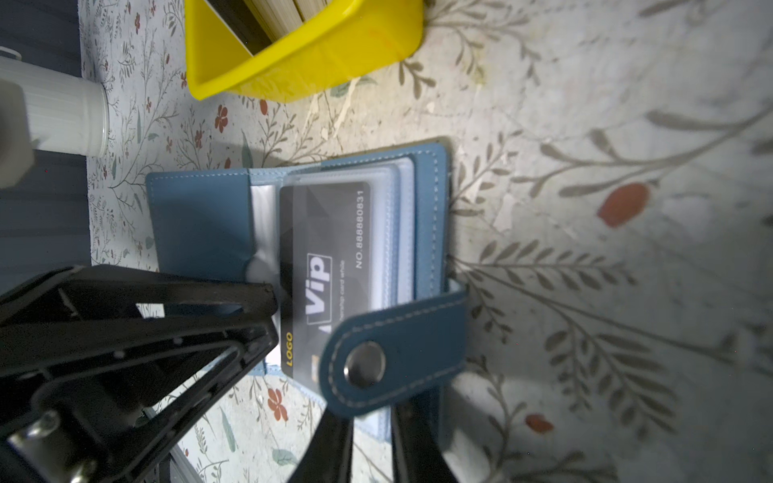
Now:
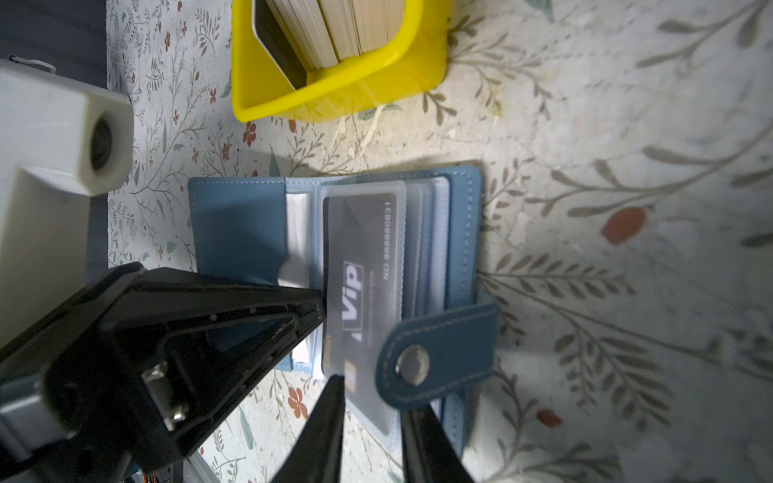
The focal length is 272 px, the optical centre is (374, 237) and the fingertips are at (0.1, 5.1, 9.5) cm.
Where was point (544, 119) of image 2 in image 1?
[532, 85]
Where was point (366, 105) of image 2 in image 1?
[339, 79]
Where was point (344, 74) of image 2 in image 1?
[300, 34]
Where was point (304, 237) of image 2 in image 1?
[271, 229]
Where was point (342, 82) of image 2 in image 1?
[298, 44]
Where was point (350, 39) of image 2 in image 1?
[317, 3]
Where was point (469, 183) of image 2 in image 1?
[434, 162]
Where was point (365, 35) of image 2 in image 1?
out of view
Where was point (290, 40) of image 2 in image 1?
[250, 6]
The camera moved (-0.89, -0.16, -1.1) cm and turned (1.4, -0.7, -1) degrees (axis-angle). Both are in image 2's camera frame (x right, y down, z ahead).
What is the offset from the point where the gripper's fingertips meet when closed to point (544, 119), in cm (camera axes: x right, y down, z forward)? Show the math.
In image 1: (532, 85)
Lens distortion: small
Corrected for the turn = (532, 85) rotated by (-1.4, 0.7, 1) degrees = (537, 95)
Parallax in y = 95 - 119 = -24 px
Pixels from centre = 95 - 237 = -142 px
Depth = (focal length × move down - pixels from centre × move ahead) / parallax = (272 × (-0.16) - (-142) × (-1.1)) / (-24) = (-43.52 - 156.2) / (-24) = -199.72 / (-24) = 8.3 cm
Right of the camera ≈ 5.2 cm
Down from the camera ≈ -3.4 cm
From the fingertips = (right, down, depth) - fingertips = (5.2, -3.4, 8.3) - (0.1, 5.1, 9.5) = (5.1, -8.5, -1.2) cm
Between the fingers? no
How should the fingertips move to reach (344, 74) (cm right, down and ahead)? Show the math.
In image 1: (300, 34)
Lens distortion: small
Corrected for the turn = (300, 34) rotated by (-1.4, 0.7, 1) degrees = (308, 44)
Parallax in x = 308 - 344 = -36 px
Pixels from centre = 308 - 374 = -66 px
Depth = (focal length × move right - pixels from centre × move ahead) / parallax = (272 × (-0.89) - (-66) × (-1.1)) / (-36) = (-242.08 - 72.6) / (-36) = -314.68 / (-36) = 8.7 cm
Right of the camera ≈ -1.0 cm
Down from the camera ≈ -4.9 cm
From the fingertips = (right, down, depth) - fingertips = (-1.0, -4.9, 8.7) - (0.1, 5.1, 9.5) = (-1.1, -10.0, -0.8) cm
Between the fingers? no
